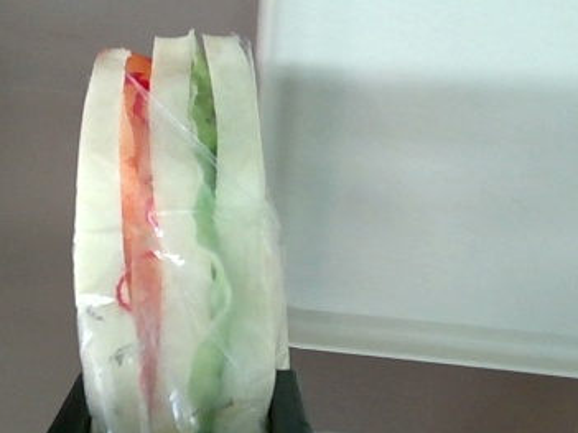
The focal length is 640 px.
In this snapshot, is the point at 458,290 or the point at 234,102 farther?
the point at 458,290

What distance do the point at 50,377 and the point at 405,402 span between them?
8.29 inches

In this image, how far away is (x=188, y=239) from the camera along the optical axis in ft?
0.505

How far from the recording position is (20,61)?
307mm

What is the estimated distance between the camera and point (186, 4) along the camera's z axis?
0.973ft

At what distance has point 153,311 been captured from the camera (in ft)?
0.476

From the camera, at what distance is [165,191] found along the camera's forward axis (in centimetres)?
15.9

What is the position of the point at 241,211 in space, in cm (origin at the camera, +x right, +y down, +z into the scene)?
(-1.2, -0.1, 16.1)

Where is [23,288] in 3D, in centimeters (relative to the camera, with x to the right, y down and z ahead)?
(-15.2, 4.2, 35.8)

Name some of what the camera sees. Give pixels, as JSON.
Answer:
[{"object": "clear-wrapped sandwich", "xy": [178, 290]}]

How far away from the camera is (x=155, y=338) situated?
14.2 cm

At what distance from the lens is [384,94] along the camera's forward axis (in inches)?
12.18

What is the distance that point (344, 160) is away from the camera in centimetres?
32.2

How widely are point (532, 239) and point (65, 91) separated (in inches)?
9.83

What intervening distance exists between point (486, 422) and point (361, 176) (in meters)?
0.168

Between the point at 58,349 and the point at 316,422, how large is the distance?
6.24 inches

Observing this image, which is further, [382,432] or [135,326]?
[382,432]

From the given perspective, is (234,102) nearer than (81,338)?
No
